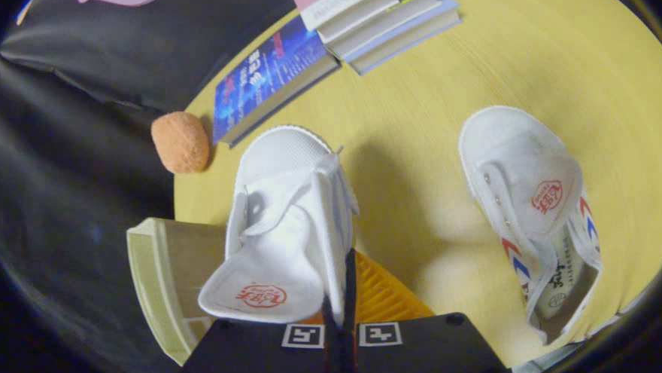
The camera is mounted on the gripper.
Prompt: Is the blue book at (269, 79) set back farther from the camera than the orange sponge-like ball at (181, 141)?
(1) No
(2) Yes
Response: (1)

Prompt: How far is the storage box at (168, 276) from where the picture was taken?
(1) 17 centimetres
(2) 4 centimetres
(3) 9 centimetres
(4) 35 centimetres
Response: (1)

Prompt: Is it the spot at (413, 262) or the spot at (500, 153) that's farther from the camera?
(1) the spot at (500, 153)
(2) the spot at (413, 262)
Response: (2)

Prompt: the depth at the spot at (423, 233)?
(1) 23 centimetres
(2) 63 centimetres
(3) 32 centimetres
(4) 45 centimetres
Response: (1)

